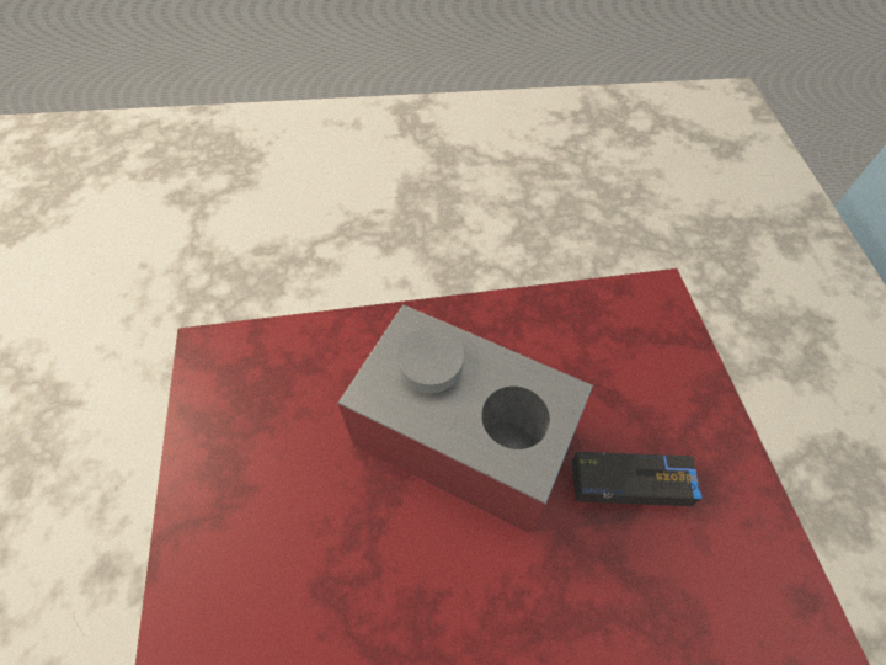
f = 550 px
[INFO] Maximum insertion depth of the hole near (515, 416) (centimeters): 4.5 cm
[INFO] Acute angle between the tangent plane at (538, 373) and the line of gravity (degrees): 90°
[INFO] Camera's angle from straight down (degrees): 32°
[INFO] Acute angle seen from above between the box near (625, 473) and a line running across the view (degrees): 2°
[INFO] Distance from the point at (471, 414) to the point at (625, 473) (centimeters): 9.3 cm
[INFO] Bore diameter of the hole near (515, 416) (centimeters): 3.3 cm
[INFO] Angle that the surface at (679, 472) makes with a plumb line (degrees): 90°
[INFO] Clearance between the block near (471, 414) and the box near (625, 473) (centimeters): 0.7 cm
